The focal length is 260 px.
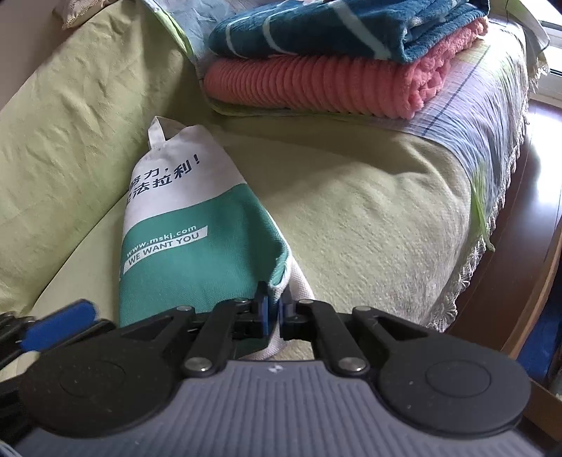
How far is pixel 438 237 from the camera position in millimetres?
190

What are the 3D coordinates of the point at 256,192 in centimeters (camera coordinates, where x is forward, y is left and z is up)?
(27.1, 1.9, 3.8)

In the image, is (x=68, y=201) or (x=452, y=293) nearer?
(x=452, y=293)

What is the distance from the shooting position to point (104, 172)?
0.513m

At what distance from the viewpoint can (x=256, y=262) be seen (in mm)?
174

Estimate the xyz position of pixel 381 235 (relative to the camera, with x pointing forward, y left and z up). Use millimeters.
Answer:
(183, -80, -5)

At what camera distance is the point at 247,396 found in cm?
4.8

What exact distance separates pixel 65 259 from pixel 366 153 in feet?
2.356

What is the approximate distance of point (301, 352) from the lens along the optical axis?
0.447 feet

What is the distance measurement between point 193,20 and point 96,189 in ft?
1.538

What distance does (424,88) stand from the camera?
223mm

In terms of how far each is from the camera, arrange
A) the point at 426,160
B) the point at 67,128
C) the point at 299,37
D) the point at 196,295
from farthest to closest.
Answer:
the point at 67,128 > the point at 299,37 > the point at 426,160 > the point at 196,295

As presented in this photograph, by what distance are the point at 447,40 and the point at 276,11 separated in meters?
0.283

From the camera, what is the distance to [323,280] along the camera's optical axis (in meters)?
0.177

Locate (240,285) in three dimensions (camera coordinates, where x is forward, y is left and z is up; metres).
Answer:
(0.167, 0.022, -0.037)

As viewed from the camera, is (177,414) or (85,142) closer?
(177,414)

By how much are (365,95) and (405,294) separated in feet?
0.674

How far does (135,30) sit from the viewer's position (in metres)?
0.412

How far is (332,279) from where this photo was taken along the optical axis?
175 millimetres

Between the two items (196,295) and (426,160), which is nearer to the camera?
(196,295)

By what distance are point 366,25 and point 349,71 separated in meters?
0.068

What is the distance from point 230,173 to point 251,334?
0.652 ft

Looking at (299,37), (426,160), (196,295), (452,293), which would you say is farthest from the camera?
(452,293)
